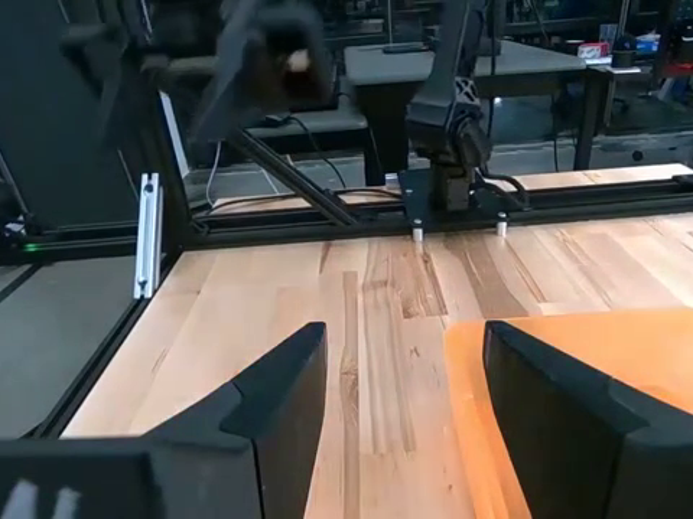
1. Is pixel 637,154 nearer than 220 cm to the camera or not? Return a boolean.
False
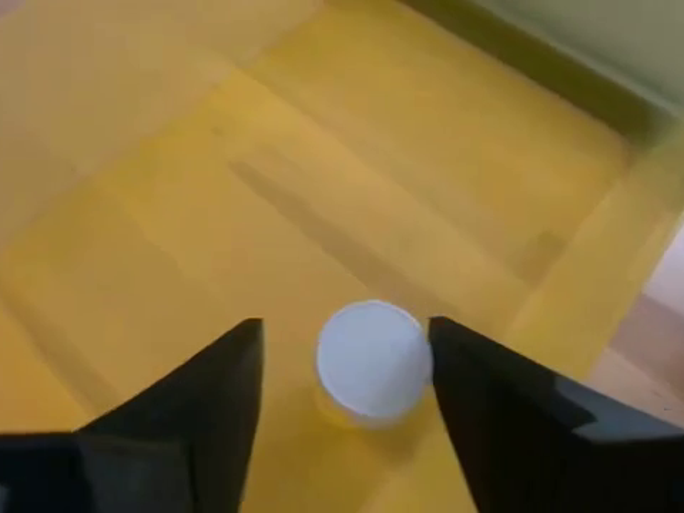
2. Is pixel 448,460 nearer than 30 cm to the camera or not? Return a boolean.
True
